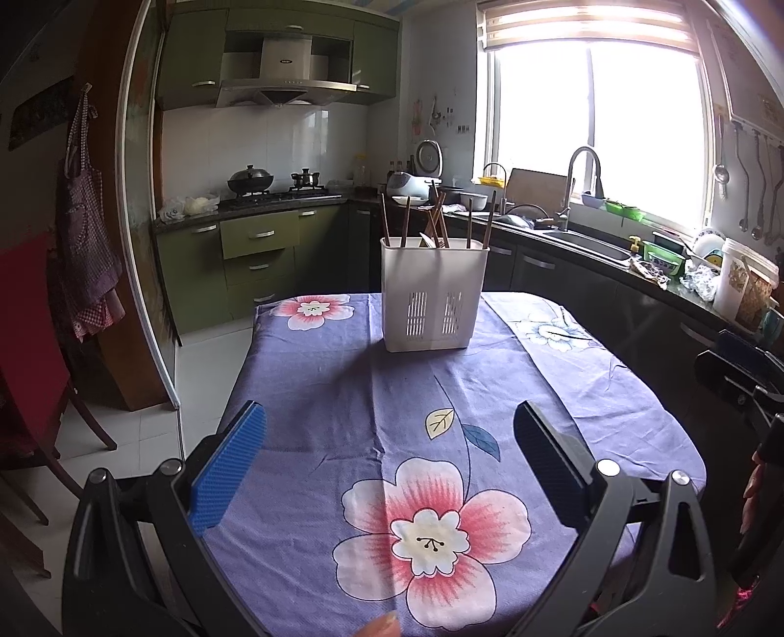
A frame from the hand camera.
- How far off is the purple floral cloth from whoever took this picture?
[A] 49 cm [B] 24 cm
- [B]
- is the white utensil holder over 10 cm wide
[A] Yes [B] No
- [A]
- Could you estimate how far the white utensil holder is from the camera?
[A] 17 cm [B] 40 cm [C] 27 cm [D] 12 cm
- [B]
